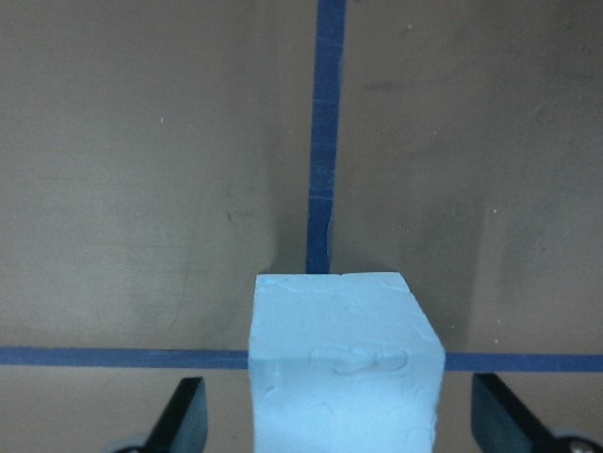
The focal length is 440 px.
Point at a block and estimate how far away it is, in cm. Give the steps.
Position in the image: (346, 351)
Edges: (249, 362), (443, 362)
Span in pixels = 443 - 249 = 194 px
Actual span: about 5.8 cm
Distance from the camera = focal length * actual span / span in pixels = 440 * 5.8 / 194 = 13.2 cm
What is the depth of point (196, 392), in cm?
13.0
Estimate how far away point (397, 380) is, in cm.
13.3
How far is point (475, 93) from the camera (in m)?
0.16
